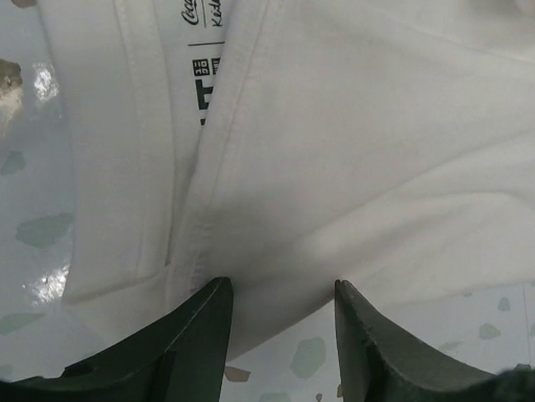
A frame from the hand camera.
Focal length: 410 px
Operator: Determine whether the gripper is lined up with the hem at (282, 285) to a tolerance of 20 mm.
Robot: yes
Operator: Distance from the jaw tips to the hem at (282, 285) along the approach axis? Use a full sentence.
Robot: In the pointing direction, the distance still to close between the jaws and the hem at (282, 285) is 6 mm.
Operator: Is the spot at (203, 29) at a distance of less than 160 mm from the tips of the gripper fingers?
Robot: yes
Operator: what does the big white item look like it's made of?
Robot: woven or knit fabric
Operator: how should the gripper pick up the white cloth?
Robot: pinch an edge gently
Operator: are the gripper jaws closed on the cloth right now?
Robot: no, they're open
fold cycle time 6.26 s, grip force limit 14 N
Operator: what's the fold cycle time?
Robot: 6.26 s
